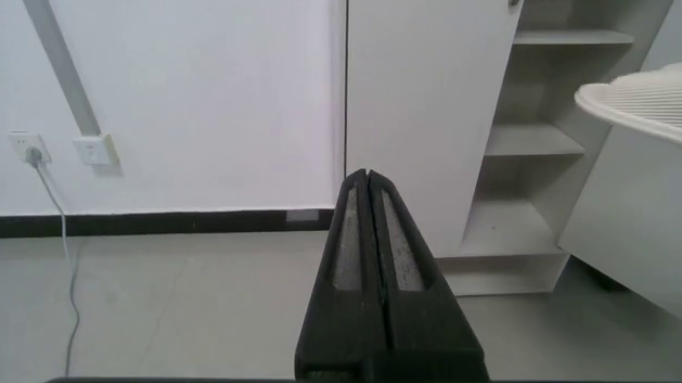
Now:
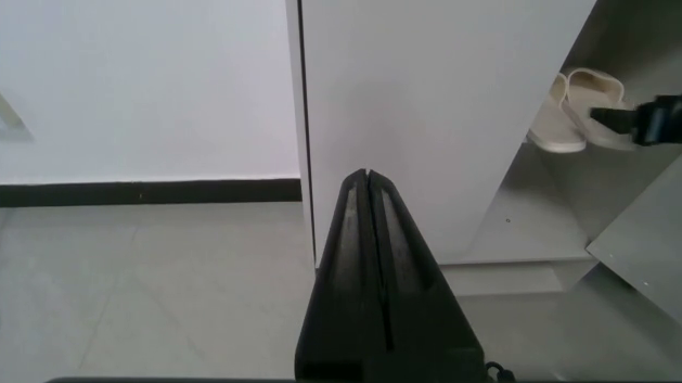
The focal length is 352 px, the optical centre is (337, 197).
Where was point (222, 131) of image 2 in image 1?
[269, 168]
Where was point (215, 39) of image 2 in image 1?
[274, 100]
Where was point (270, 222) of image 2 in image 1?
[301, 244]
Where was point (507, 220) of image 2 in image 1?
[491, 227]
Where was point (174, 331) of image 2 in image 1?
[226, 325]
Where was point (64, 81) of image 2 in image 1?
[161, 130]
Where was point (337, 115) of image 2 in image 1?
[371, 129]
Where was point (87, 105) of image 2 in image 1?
[172, 148]
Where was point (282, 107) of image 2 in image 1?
[316, 149]
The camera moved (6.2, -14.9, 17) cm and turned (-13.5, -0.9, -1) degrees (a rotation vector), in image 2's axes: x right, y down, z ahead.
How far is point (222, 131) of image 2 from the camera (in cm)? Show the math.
In image 1: (269, 168)
Lens distortion: small
Corrected for the turn = (269, 168) rotated by (13.5, 0.9, 1) degrees = (273, 80)
Parallax in x = 273 − 222 = 51 px
Pixels from centre = 273 − 337 = -64 px
Depth = (focal length × move right − pixels from centre × move ahead) ÷ parallax = (352 × 6.2 − (-64) × 17) ÷ 51 = (2182.4 − (-1088)) ÷ 51 = 3270.4 ÷ 51 = 64.1 cm
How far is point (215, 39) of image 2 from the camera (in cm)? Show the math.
In image 1: (274, 100)
Lens distortion: small
Corrected for the turn = (274, 100) rotated by (13.5, 0.9, 1) degrees = (276, 2)
Parallax in x = 276 − 215 = 61 px
Pixels from centre = 276 − 337 = -61 px
Depth = (focal length × move right − pixels from centre × move ahead) ÷ parallax = (352 × 6.2 − (-61) × 17) ÷ 61 = (2182.4 − (-1037)) ÷ 61 = 3219.4 ÷ 61 = 52.8 cm
